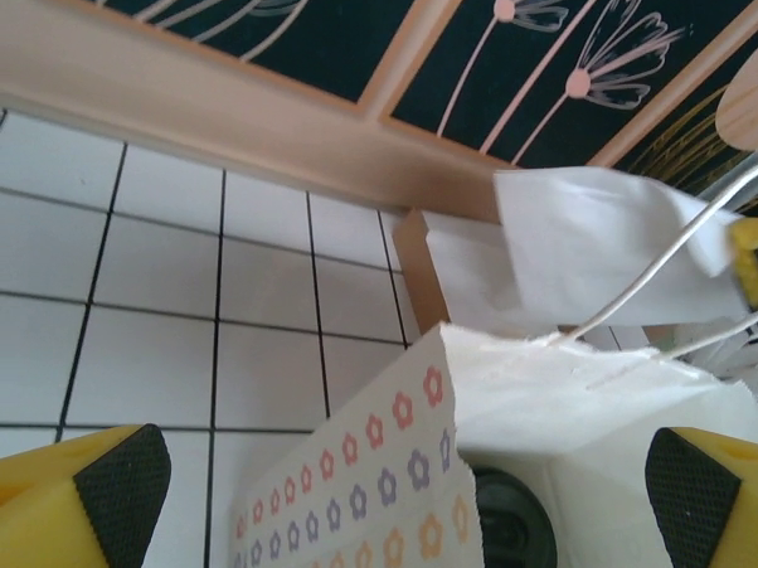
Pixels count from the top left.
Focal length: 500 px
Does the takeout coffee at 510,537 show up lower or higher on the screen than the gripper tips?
The takeout coffee at 510,537 is lower in the image.
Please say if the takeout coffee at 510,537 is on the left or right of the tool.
The takeout coffee at 510,537 lies to the gripper's right.
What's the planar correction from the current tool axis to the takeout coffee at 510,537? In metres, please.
The alignment correction needed for the takeout coffee at 510,537 in the tool frame is 0.068 m to the right and 0.222 m down.
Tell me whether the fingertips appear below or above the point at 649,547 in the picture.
The fingertips appear above the point at 649,547 in the picture.
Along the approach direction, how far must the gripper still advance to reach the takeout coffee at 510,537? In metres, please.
The fingertips would draw even with the takeout coffee at 510,537 after a forward move of 0.139 m.
